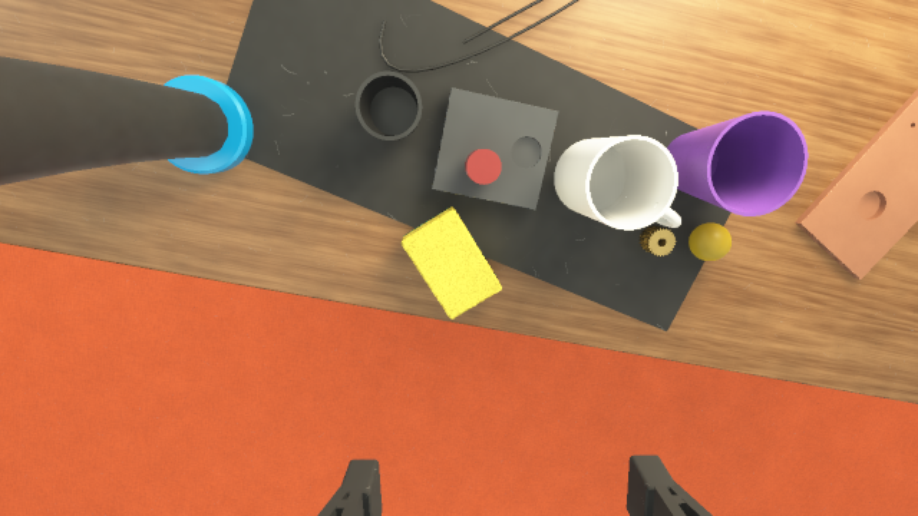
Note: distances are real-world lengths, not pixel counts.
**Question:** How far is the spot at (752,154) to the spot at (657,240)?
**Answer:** ~5 in

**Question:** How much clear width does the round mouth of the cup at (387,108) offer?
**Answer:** ~2 in

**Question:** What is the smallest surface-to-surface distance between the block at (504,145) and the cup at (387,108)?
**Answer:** ~1 in

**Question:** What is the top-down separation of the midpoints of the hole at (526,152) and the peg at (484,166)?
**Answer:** ~2 in

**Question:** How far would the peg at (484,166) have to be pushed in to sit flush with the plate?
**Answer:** ~1 in

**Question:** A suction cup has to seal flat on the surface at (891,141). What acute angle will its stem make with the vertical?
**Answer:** ~0 degrees

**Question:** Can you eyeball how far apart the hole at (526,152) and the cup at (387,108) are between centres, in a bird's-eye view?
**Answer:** ~5 in

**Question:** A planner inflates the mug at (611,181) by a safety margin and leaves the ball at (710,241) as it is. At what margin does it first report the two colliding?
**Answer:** ~2 in

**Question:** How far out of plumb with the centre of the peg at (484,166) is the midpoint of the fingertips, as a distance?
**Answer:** ~4 in

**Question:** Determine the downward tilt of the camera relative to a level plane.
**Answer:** ~77 degrees

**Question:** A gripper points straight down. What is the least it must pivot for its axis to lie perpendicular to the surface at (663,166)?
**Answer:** ~90 degrees

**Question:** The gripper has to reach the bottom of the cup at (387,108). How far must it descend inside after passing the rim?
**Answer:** ~2 in

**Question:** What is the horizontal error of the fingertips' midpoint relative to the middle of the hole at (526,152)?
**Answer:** ~5 in

